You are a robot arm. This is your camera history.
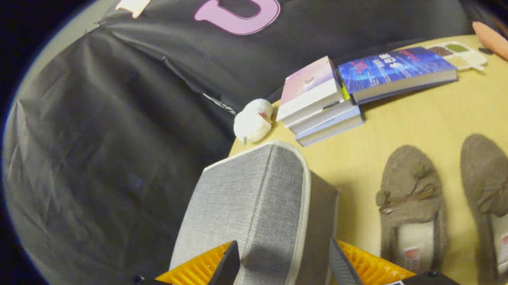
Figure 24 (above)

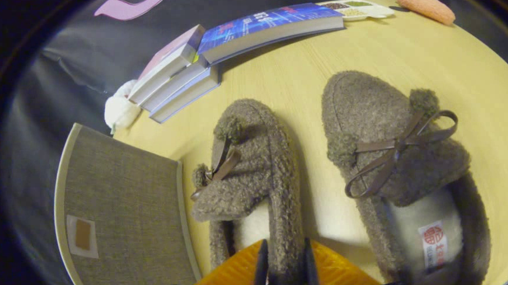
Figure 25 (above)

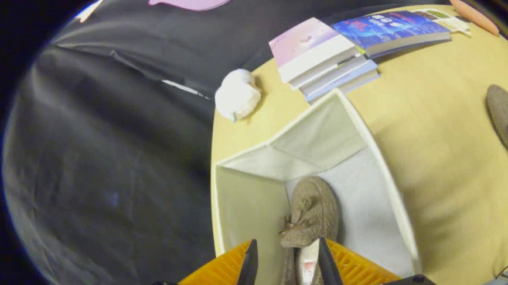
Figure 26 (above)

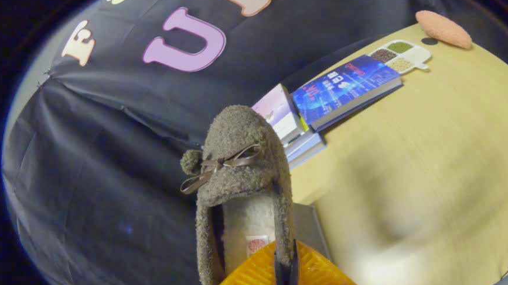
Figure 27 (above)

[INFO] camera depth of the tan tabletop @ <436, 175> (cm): 20.4
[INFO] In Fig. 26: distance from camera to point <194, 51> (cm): 67.6
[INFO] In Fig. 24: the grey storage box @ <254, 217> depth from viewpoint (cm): 16.1
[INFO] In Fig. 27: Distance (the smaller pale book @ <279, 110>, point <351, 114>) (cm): 18.8
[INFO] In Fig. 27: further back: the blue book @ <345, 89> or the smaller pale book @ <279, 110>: smaller pale book
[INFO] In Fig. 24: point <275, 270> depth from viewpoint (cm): 12.6
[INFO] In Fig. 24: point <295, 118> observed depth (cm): 41.3
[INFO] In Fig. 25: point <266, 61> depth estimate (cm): 30.3
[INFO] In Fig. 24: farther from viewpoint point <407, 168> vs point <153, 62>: point <153, 62>
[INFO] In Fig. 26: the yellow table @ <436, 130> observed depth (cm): 19.4
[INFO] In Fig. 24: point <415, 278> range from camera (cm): 4.2
